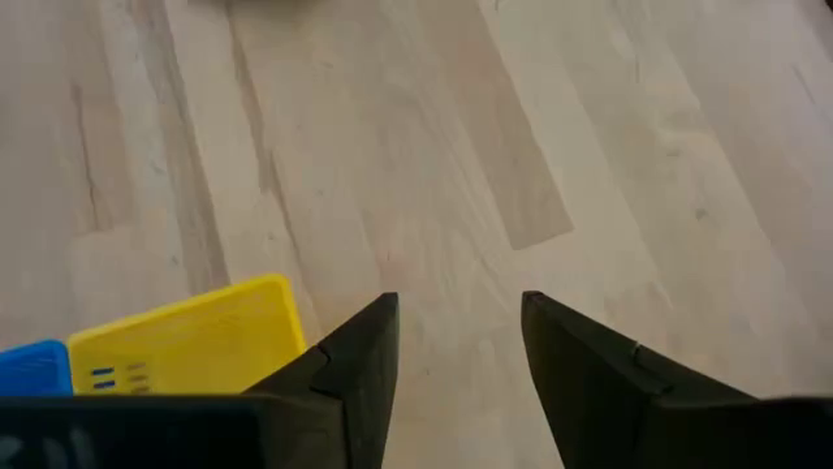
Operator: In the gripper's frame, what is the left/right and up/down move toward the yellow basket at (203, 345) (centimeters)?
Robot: 14 cm left, 10 cm down
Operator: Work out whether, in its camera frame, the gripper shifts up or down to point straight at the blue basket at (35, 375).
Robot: down
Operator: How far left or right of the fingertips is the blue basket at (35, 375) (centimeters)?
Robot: 21 cm left
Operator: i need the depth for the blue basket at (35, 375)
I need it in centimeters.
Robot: 22 cm
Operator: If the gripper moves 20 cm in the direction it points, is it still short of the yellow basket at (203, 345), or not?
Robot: no
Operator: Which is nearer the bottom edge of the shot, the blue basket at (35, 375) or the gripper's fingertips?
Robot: the blue basket at (35, 375)
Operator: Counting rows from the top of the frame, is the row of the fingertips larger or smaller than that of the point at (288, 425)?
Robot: smaller
